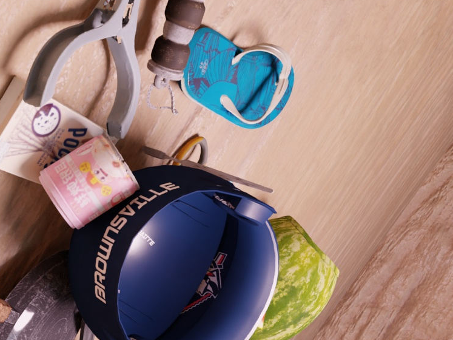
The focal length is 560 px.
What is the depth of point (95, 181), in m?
0.51
